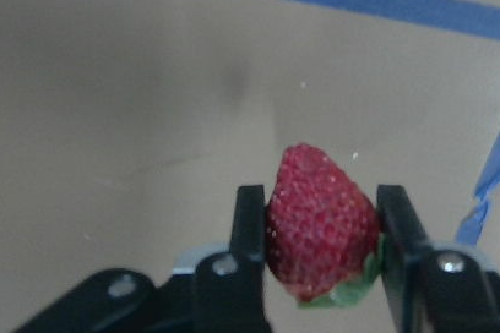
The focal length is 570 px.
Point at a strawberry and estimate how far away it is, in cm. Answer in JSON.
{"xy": [320, 224], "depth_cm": 13.9}
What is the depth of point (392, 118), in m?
0.186
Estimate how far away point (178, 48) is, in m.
0.165
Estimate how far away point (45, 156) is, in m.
0.173
